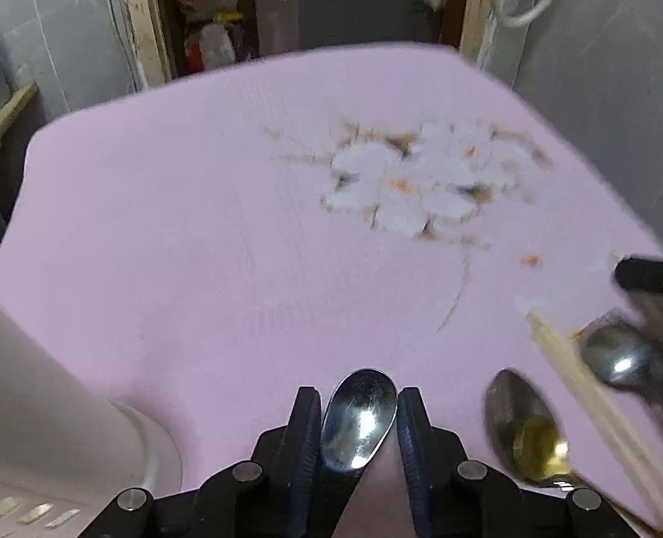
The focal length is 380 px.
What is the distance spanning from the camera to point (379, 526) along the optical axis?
12.0 cm

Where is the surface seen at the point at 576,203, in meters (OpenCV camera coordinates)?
(0.175, -0.051, 0.234)

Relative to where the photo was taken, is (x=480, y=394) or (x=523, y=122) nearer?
(x=480, y=394)

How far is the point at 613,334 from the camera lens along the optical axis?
15.9 cm

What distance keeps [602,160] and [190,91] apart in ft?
2.537

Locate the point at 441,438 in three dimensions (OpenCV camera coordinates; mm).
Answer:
(29, 45, 92)

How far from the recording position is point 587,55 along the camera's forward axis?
0.576m

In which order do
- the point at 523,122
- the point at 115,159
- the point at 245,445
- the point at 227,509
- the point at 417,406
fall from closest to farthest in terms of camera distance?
the point at 227,509 < the point at 417,406 < the point at 245,445 < the point at 115,159 < the point at 523,122

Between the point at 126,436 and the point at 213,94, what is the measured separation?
30.8 cm

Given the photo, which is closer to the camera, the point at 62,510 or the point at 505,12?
the point at 62,510

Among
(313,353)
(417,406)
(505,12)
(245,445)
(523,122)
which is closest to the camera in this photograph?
(417,406)

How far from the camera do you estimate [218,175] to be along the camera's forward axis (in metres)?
0.253

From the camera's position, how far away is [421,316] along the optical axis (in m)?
0.178

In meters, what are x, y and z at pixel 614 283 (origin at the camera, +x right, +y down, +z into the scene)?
(0.169, 0.005, 0.185)

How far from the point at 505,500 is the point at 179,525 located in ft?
0.228

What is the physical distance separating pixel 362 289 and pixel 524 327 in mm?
84

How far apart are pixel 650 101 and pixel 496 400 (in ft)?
2.345

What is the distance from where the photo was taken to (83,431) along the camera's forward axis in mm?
87

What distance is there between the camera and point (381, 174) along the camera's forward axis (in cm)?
25.2

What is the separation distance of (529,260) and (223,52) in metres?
1.587

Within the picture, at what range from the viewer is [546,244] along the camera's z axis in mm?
206

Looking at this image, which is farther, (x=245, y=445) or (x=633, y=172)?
(x=633, y=172)

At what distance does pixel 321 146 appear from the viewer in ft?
0.897
